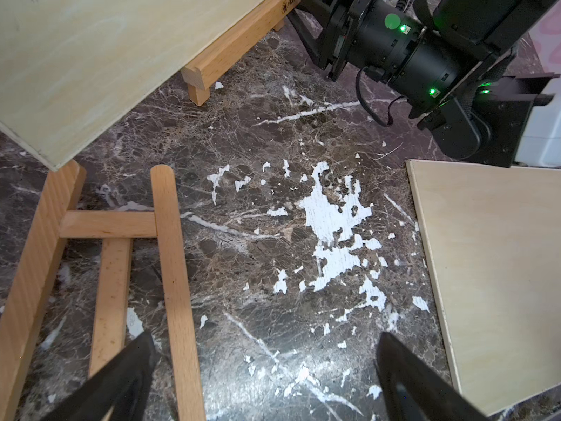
distance from camera to the surface at (165, 194)? Give it in centimetres. Round it.
about 19 cm
Distance of the surface at (349, 258) from the lens? Give it in centimetres. Round it.
about 28 cm
Is it the case that the surface at (453, 273) lies farther from the camera than the surface at (62, 286)? Write 1 for yes and 0 for no.
1
